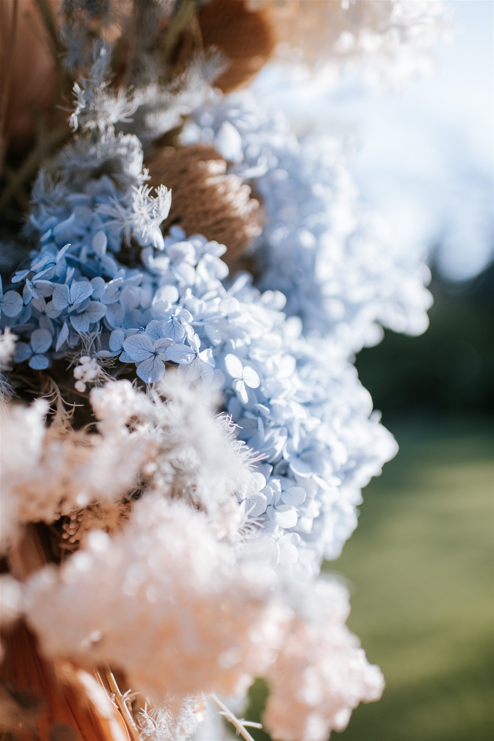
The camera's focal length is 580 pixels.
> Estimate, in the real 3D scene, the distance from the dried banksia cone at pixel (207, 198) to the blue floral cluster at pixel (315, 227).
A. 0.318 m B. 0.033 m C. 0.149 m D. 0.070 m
D. 0.070 m
